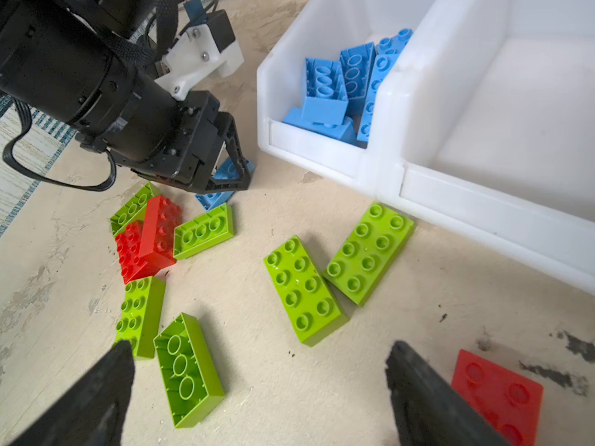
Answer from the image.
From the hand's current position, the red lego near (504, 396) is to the right.
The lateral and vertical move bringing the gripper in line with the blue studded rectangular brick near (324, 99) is 5 centimetres right and 4 centimetres up.
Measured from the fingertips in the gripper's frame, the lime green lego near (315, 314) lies 4 centimetres right, 7 centimetres down and 8 centimetres forward.
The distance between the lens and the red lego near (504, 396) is 14 centimetres.
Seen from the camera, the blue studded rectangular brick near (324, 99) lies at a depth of 22 centimetres.
